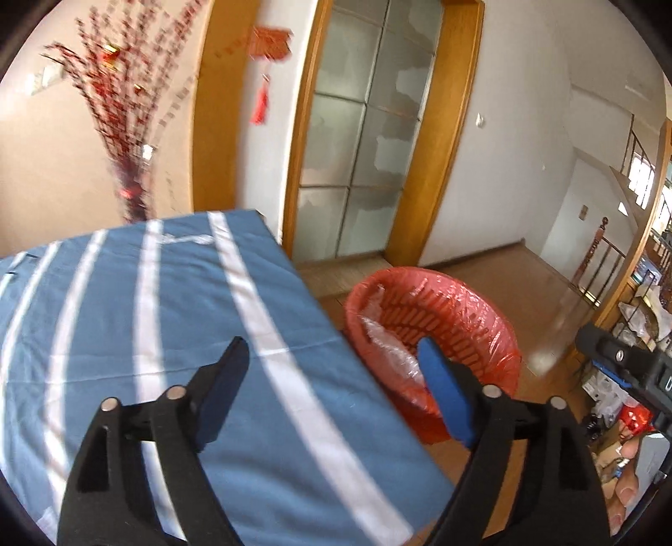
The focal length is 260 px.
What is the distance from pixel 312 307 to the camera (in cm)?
31.5

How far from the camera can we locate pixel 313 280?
1.609 m

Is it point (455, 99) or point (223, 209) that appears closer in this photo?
point (223, 209)

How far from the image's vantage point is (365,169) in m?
1.447

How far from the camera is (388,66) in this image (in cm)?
107.4

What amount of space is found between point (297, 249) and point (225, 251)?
3.867 feet

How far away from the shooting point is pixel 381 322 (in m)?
0.480

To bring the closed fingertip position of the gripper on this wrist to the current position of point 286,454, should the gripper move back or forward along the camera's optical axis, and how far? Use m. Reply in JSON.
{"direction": "forward", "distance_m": 0.035}

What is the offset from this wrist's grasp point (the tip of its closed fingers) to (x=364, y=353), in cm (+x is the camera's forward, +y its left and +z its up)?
(15.0, -3.5, -5.4)

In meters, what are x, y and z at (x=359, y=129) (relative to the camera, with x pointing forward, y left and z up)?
(1.268, -0.141, 0.800)

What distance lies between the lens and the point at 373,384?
237 millimetres

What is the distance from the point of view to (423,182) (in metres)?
1.511

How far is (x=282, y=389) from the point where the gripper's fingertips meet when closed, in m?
0.119

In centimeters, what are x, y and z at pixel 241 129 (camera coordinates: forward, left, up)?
(73.2, 31.4, 49.0)

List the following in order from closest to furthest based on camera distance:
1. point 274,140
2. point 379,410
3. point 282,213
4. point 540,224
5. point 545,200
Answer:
point 379,410 < point 274,140 < point 282,213 < point 545,200 < point 540,224

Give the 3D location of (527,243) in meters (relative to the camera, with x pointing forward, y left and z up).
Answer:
(3.322, -3.151, 0.505)

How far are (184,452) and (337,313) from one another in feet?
4.519

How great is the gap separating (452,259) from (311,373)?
212.5cm

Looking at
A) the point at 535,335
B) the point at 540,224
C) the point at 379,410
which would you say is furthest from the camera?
the point at 540,224

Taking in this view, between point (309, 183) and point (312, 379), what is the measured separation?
1250mm

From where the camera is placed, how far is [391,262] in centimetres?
191.2

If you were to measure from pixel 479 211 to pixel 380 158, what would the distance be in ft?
3.431

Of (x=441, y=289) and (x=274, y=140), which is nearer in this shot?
(x=441, y=289)

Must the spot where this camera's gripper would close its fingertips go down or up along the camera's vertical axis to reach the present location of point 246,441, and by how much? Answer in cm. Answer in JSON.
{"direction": "down", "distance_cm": 9.9}

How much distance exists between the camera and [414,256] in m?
1.708

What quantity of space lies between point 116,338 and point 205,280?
145 millimetres

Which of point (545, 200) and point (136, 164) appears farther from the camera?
point (545, 200)
